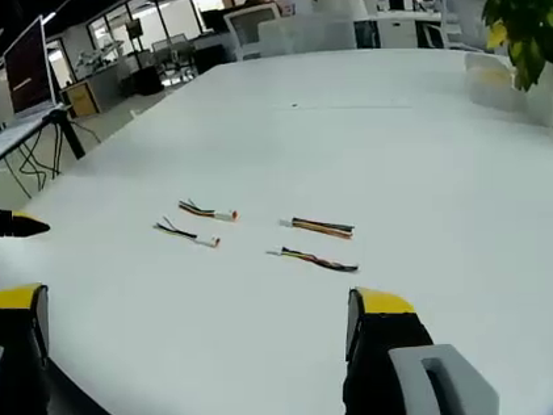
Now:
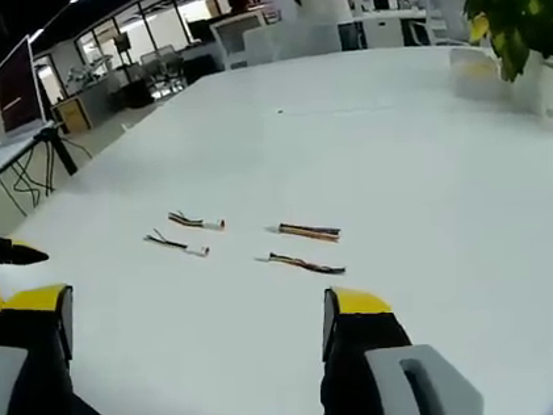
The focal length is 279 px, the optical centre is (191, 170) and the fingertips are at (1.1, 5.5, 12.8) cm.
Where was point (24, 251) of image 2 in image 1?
[25, 222]
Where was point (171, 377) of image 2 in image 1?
[175, 371]
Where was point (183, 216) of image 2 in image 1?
[193, 205]
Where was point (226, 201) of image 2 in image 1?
[237, 192]
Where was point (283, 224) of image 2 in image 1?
[296, 218]
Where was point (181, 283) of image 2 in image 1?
[190, 273]
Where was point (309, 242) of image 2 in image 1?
[322, 237]
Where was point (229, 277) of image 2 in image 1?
[239, 270]
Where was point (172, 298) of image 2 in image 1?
[180, 289]
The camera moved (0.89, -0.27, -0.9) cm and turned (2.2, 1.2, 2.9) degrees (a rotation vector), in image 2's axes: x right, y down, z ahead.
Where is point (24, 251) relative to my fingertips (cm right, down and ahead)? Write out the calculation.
In image 1: (25, 222)
Lens distortion: too large to triangulate
Estimated depth ≈ 26.7 cm
Right of the camera ≈ -19.2 cm
Down from the camera ≈ 9.3 cm
From the fingertips = (right, down, depth) − fingertips = (-19.2, 9.3, 26.7) − (1.1, 5.5, 12.8) = (-20.3, 3.8, 13.9) cm
Would closing now pinch that exact spot? no
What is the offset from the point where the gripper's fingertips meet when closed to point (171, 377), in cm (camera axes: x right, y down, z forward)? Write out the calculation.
In image 1: (175, 371)
Lens distortion: too large to triangulate
Estimated depth ≈ 18.5 cm
Right of the camera ≈ -1.7 cm
Down from the camera ≈ 17.4 cm
From the fingertips = (right, down, depth) − fingertips = (-1.7, 17.4, 18.5) − (1.1, 5.5, 12.8) = (-2.8, 11.9, 5.7) cm
Would closing now pinch that exact spot? no
